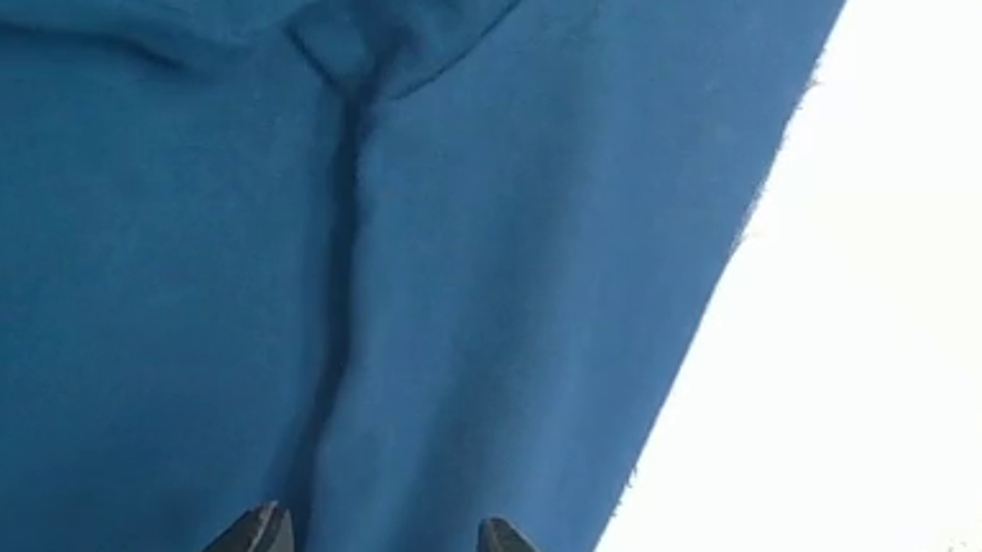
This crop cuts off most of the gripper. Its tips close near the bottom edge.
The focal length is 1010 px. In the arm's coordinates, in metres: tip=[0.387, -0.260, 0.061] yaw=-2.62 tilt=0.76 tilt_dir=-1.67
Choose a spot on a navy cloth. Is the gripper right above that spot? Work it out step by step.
Navy cloth: at (93, 175)
Going straight down, the gripper lands at: (270, 458)
Offset right in the image ≈ -0.028 m
Offset up in the image ≈ 0.052 m
Image right, in the arm's axes = (cos(yaw), sin(yaw)) = (cos(-2.62), sin(-2.62)) = (-0.867, -0.498)
Image up, in the arm's axes = (-sin(yaw), cos(yaw)) = (0.498, -0.867)
Move = offset right × image right + offset up × image up = -0.028 × (-0.867, -0.498) + 0.052 × (0.498, -0.867) = (0.050, -0.031) m
Goal = tip + move = (0.387, -0.260) + (0.050, -0.031) = (0.437, -0.291) m
Length of the move = √(0.050² + (-0.031)²) = 0.059 m
Lined up (within 0.02 m)? 0.059 ≥ 0.02, so no
